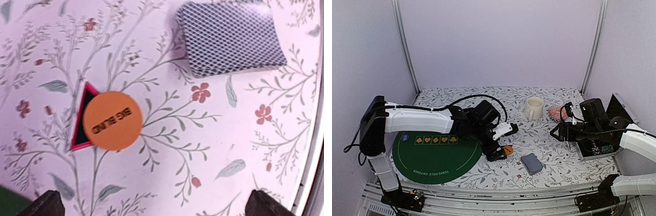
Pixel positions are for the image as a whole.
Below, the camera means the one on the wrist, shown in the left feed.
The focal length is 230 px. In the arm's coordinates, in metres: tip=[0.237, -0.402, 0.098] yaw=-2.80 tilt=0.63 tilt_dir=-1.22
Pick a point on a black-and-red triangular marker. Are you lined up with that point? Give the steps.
Black-and-red triangular marker: at (79, 124)
Going straight down, the gripper lands at: (155, 172)
Gap right in the picture ~ -0.066 m
Gap up in the picture ~ 0.041 m
Picture right, in the arm's axes = (cos(yaw), sin(yaw)) = (cos(-2.80), sin(-2.80)) = (-0.942, -0.335)
Picture up, in the arm's axes = (-sin(yaw), cos(yaw)) = (0.335, -0.942)
Move = gap right * picture right + gap up * picture up = -0.066 * (-0.942, -0.335) + 0.041 * (0.335, -0.942) = (0.076, -0.017) m
Goal = tip + move = (0.237, -0.402) + (0.076, -0.017) = (0.313, -0.419) m
Length of the move = sqrt(0.076**2 + (-0.017)**2) = 0.078 m
Lined up (within 0.02 m)? 0.078 >= 0.02, so no
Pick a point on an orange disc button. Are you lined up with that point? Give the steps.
Orange disc button: at (113, 120)
Going straight down, the gripper lands at: (155, 172)
Gap right in the picture ~ -0.033 m
Gap up in the picture ~ 0.044 m
Picture right, in the arm's axes = (cos(yaw), sin(yaw)) = (cos(-2.80), sin(-2.80)) = (-0.942, -0.335)
Picture up, in the arm's axes = (-sin(yaw), cos(yaw)) = (0.335, -0.942)
Move = gap right * picture right + gap up * picture up = -0.033 * (-0.942, -0.335) + 0.044 * (0.335, -0.942) = (0.046, -0.030) m
Goal = tip + move = (0.237, -0.402) + (0.046, -0.030) = (0.283, -0.432) m
Length of the move = sqrt(0.046**2 + (-0.030)**2) = 0.055 m
Lined up (within 0.02 m)? 0.055 >= 0.02, so no
